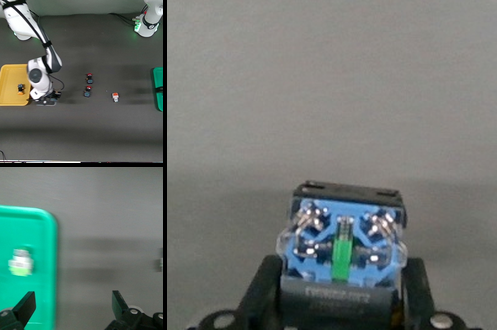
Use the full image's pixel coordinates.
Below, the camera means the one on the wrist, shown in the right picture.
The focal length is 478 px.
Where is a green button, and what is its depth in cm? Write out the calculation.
Pixel: (339, 270)
Endpoints: (338, 281), (346, 217)
Span in the image = sqrt((346 - 338)**2 + (281 - 217)**2) = 64 px
Real span ~ 1.8 cm
Distance from the camera = focal length * real span / span in the image = 478 * 1.8 / 64 = 13.4 cm
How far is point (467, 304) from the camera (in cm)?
22.8
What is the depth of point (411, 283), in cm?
13.8
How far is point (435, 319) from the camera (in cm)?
11.6
